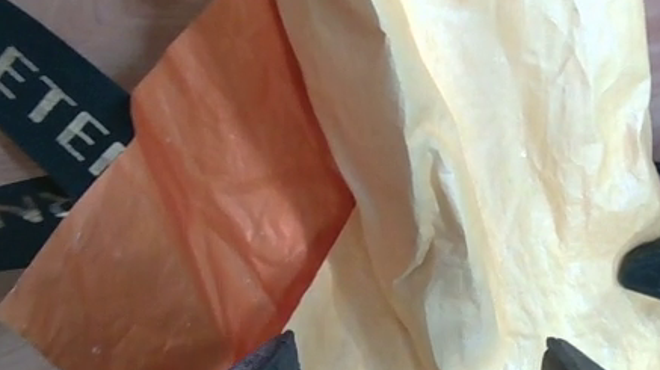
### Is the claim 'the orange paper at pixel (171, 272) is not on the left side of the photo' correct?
No

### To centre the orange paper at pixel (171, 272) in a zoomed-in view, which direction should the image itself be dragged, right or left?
Right

